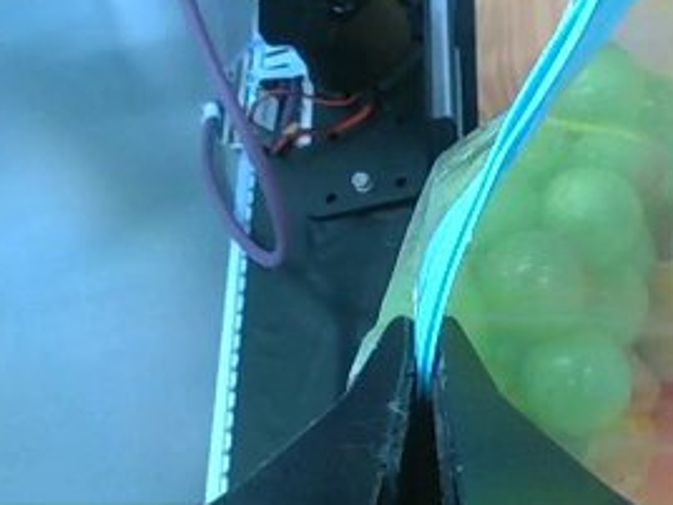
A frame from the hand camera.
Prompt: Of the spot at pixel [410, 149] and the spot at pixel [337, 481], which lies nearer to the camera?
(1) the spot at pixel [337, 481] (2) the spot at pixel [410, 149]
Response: (1) the spot at pixel [337, 481]

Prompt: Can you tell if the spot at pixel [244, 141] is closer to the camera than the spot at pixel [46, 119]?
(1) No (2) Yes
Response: (2) Yes

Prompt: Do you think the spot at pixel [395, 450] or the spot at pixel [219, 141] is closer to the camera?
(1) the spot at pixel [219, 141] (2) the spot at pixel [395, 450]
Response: (2) the spot at pixel [395, 450]

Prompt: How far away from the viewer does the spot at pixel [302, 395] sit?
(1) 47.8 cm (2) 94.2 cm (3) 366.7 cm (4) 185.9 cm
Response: (1) 47.8 cm

